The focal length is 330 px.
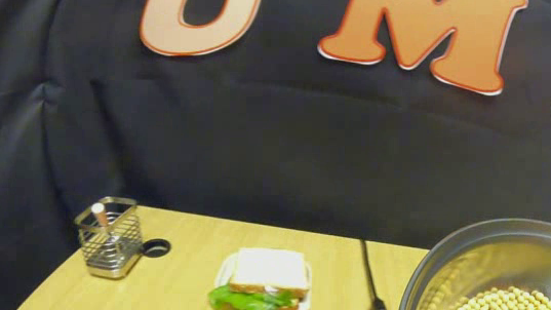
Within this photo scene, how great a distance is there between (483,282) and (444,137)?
46.4cm

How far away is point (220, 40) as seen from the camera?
58.5 cm

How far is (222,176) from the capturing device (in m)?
0.70

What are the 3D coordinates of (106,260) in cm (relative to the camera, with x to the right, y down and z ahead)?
(-27.5, 15.9, 44.3)

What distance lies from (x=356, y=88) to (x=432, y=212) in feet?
1.12

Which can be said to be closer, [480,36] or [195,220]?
[480,36]

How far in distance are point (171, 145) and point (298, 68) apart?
31.8 centimetres

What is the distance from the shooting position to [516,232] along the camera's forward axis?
184 millimetres

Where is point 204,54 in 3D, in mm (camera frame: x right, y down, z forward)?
(-144, -223, 603)

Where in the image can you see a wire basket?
(110, 236)

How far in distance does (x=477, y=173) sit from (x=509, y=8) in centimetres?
40.4

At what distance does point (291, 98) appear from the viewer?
2.026 ft

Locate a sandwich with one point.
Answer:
(263,285)

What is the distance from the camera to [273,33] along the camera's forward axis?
570 mm

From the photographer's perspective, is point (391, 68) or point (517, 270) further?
point (391, 68)

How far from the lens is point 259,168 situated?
2.233 ft

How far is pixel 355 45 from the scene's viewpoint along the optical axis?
0.55 m

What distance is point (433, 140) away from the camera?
1.927ft

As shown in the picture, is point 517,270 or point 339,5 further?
point 339,5
